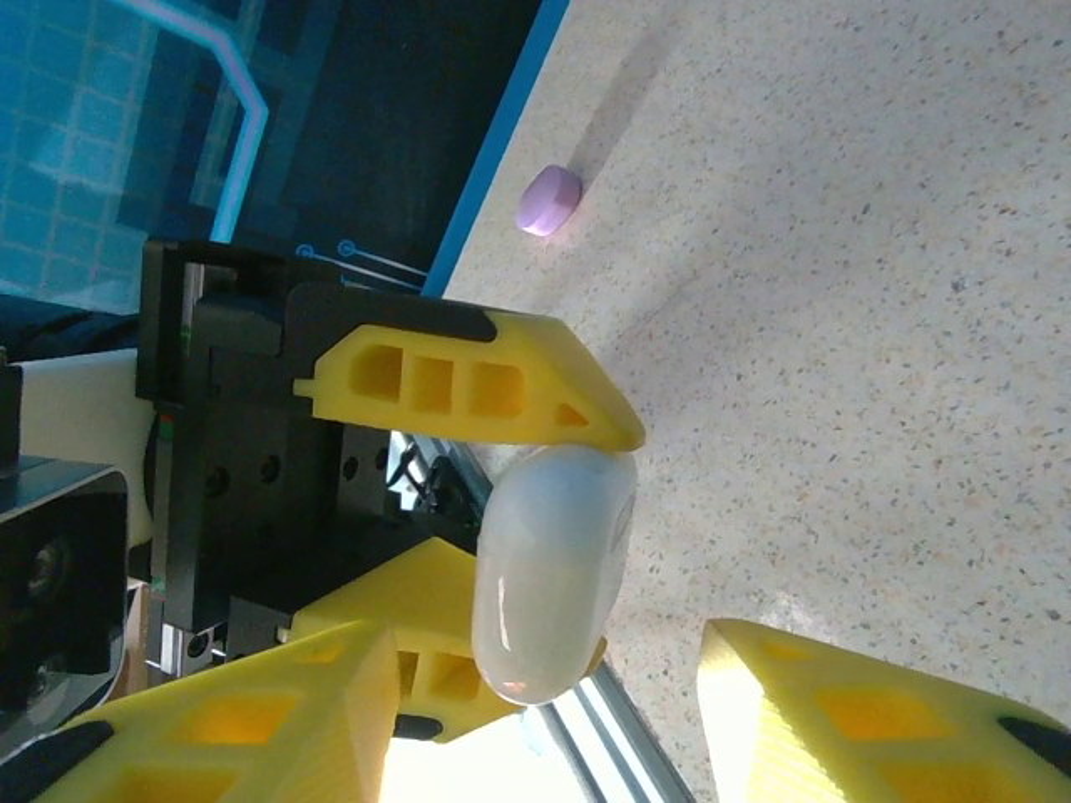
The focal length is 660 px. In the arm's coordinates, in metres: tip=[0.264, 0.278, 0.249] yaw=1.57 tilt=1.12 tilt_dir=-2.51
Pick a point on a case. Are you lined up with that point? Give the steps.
Case: at (556, 569)
Going straight down, the gripper lands at: (1067, 643)
Gap right in the picture ≈ -0.003 m
Gap up in the picture ≈ 0.012 m
Picture right, in the arm's axes = (cos(yaw), sin(yaw)) = (cos(1.57), sin(1.57)) = (0.001, 1.000)
Picture up, in the arm's axes = (-sin(yaw), cos(yaw)) = (-1.000, 0.001)
Move = gap right × picture right + gap up × picture up = -0.003 × (0.001, 1.000) + 0.012 × (-1.000, 0.001) = (-0.012, -0.003) m
Goal = tip + move = (0.264, 0.278) + (-0.012, -0.003) = (0.252, 0.275) m
Length of the move = √((-0.012)² + (-0.003)²) = 0.012 m
Lined up (within 0.02 m)? 0.012 < 0.02, so yes
